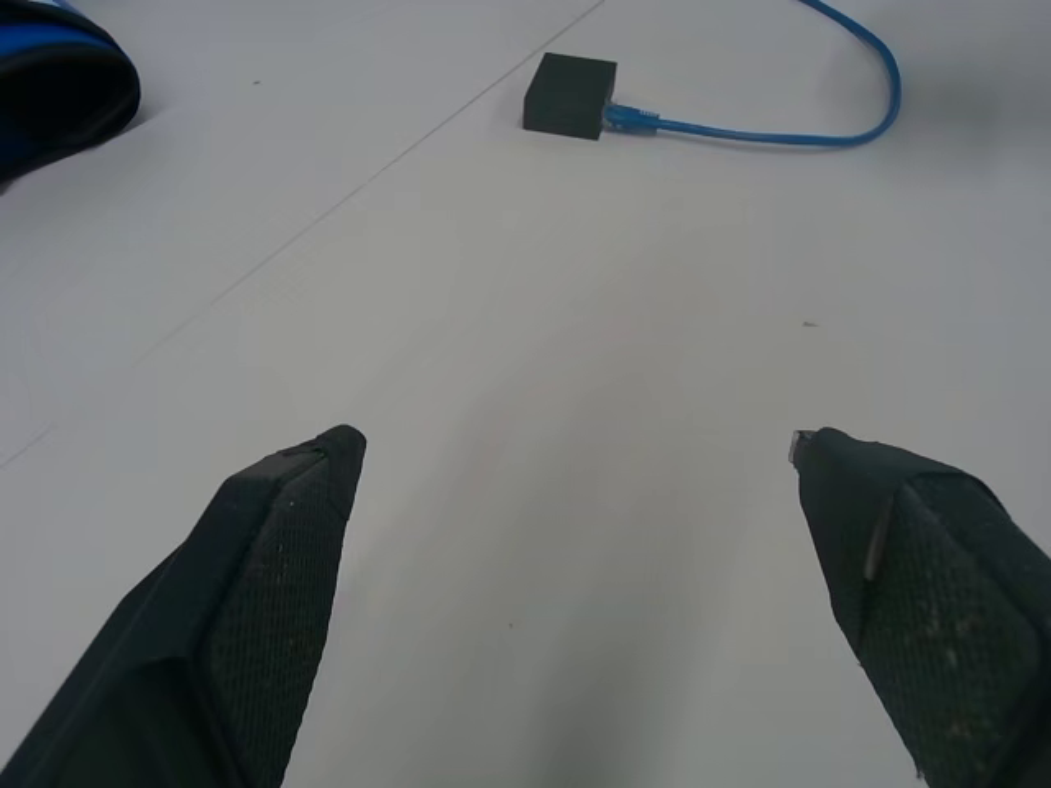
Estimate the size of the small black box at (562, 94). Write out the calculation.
True span: about 4.0 cm
Endpoints: (529, 90), (609, 101)
Apparent span = sqrt((609 - 529)^2 + (101 - 90)^2) = 81 px
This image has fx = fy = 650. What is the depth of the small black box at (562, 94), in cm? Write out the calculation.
Depth = focal length * true span / apparent span = 650 * 4.0 / 81 = 32.1 cm
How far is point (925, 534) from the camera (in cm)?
6.8
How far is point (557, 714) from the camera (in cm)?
16.8
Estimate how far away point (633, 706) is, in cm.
16.9
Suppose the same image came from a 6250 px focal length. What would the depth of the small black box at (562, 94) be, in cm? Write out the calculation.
Depth = focal length * true span / apparent span = 6250 * 4.0 / 81 = 308.6 cm
